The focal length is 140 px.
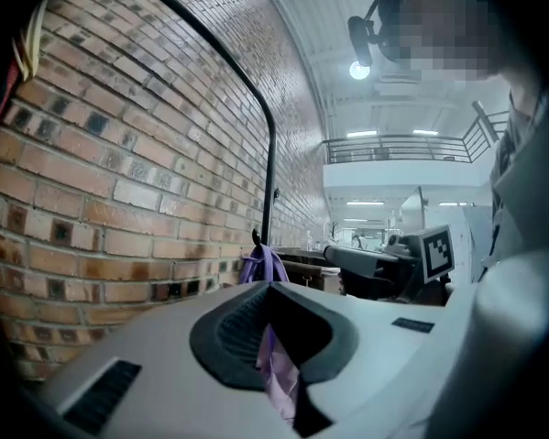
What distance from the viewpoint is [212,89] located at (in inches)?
15.69

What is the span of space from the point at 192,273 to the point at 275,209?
2.167ft

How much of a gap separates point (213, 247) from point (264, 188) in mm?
463

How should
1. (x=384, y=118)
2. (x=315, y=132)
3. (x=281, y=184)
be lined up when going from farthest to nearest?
(x=384, y=118) > (x=315, y=132) > (x=281, y=184)

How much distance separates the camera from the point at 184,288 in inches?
14.73

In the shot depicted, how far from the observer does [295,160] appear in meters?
1.338

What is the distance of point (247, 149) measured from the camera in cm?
63.8

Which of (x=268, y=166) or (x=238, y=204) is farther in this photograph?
(x=238, y=204)

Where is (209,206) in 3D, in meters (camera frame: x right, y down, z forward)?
(-0.232, -0.045, 0.463)

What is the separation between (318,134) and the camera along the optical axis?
3.048 meters

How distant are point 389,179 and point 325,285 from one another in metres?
3.975

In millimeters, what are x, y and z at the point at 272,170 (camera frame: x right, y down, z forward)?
(-5, -145, 389)

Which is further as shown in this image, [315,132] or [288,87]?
[315,132]

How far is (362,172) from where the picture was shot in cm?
326.0

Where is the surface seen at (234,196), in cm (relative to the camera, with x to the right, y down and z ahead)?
(-17.4, -9.9, 57.8)

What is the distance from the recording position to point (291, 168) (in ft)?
4.056

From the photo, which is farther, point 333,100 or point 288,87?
point 333,100

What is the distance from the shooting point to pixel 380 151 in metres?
3.211

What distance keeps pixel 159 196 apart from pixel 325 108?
598.1 cm

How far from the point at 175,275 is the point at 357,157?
4.704 m

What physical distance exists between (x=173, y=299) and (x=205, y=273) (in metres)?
0.141

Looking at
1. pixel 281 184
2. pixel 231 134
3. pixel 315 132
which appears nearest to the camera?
pixel 231 134

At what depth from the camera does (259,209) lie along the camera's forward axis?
769mm
